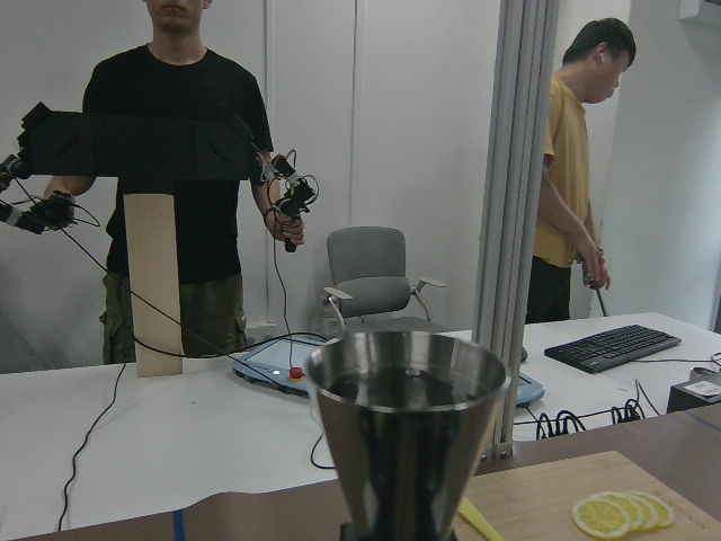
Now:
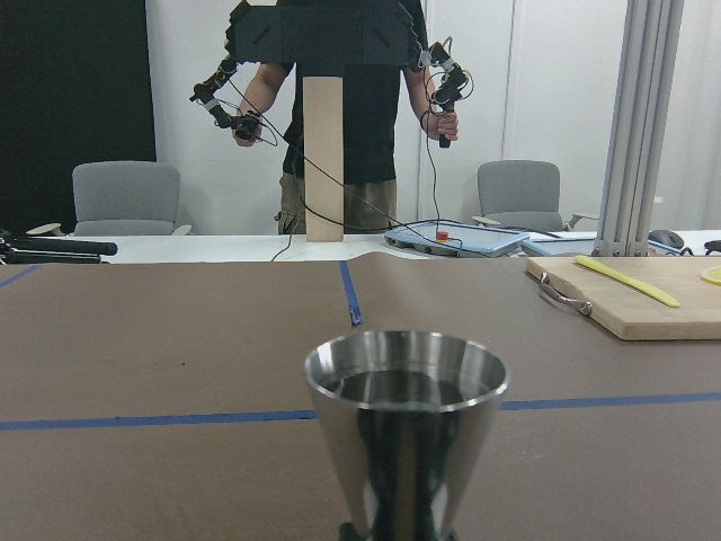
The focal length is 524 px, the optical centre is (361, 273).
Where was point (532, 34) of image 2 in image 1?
[373, 103]
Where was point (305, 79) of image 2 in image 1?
[127, 196]
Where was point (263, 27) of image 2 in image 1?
[68, 137]
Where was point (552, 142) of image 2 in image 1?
[397, 207]
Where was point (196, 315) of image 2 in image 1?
out of view
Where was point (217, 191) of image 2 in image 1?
[27, 267]
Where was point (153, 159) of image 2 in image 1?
out of view
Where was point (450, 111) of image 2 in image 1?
[295, 218]
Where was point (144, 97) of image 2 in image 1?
out of view
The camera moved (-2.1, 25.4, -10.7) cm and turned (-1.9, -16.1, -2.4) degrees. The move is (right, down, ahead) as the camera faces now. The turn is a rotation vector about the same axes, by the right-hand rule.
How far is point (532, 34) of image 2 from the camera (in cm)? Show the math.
Match in image 1: (373, 103)
Lens distortion: small
With the camera's turn undone = (373, 103) rotated by (1.9, 16.1, 2.4) degrees = (535, 78)
Shift in y = 78 − 34 = 44 px
Pixels from centre = 78 − 273 = -195 px
Depth = (focal length × move down − pixels from centre × move ahead) ÷ shift = (524 × 25.4 − (-195) × (-10.7)) ÷ 44 = (13309.6 − 2086.5) ÷ 44 = 11223.1 ÷ 44 = 255.1 cm
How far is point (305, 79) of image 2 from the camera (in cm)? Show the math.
Match in image 1: (127, 196)
Lens distortion: small
With the camera's turn undone = (127, 196) rotated by (1.9, 16.1, 2.4) degrees = (290, 179)
Shift in y = 179 − 79 = 100 px
Pixels from centre = 179 − 273 = -94 px
Depth = (focal length × move down − pixels from centre × move ahead) ÷ shift = (524 × 25.4 − (-94) × (-10.7)) ÷ 100 = (13309.6 − 1005.8) ÷ 100 = 12303.8 ÷ 100 = 123.0 cm
